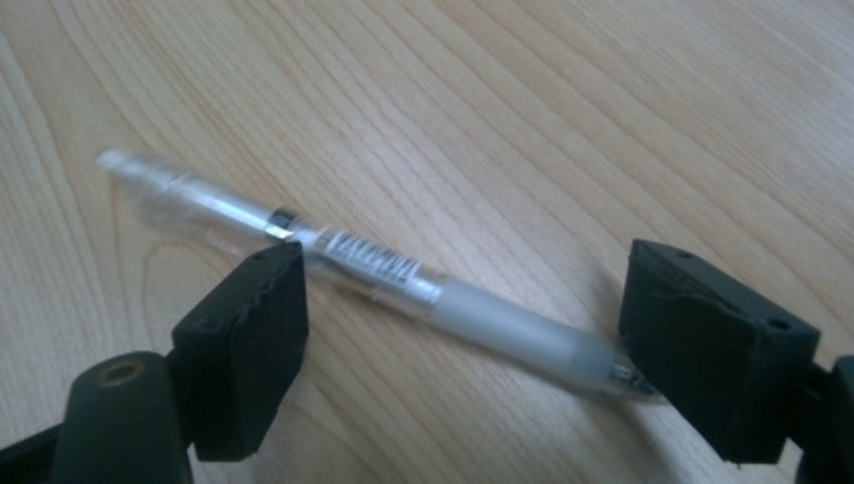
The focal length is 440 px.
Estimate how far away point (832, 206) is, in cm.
11.3
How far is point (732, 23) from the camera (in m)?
0.139
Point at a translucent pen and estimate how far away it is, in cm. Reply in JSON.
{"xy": [186, 202], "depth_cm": 12.0}
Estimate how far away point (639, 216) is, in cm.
11.4
